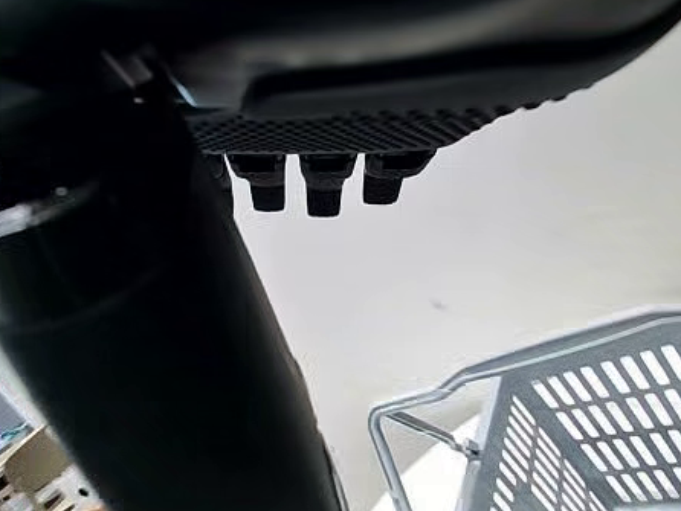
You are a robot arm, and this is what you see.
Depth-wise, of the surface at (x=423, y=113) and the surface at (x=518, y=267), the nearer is the surface at (x=423, y=113).
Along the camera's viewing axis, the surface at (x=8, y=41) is 44 millimeters out.
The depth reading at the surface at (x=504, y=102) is 64 millimeters.
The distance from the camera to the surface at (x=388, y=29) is 50 millimeters.
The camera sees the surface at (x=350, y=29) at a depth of 50 millimeters.
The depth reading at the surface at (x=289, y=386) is 60 millimeters.
